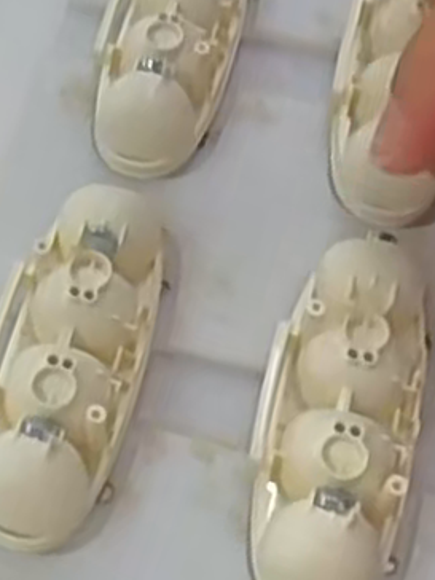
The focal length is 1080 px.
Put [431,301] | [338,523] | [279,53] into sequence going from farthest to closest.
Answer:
[279,53]
[431,301]
[338,523]

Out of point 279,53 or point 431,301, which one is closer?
point 431,301

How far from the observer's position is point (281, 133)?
21.1 cm

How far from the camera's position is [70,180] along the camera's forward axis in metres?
0.208

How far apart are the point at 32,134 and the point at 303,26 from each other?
60 millimetres

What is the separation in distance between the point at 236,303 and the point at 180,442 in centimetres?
2.8

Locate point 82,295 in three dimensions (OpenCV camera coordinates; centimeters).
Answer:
(-2.2, 0.1, 17.6)

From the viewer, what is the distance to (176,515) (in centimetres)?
17.4

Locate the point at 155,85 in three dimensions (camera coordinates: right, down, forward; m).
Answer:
(-0.011, -0.038, 0.198)

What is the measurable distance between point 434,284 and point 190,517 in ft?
0.197

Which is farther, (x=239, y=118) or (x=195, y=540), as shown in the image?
(x=239, y=118)

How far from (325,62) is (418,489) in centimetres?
9.1

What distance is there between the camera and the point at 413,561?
17.3cm

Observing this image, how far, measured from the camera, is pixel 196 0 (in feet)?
0.699

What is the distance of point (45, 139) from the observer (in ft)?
0.700

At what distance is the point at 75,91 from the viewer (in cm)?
21.4

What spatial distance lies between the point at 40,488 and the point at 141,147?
6.9 centimetres

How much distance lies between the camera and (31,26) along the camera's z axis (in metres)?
0.241

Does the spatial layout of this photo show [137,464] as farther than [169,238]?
No

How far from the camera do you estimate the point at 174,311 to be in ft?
0.641

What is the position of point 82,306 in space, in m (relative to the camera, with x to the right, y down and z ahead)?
(-0.022, 0.003, 0.177)

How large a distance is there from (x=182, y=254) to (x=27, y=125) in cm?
4.5

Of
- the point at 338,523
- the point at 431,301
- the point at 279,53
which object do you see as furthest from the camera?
the point at 279,53
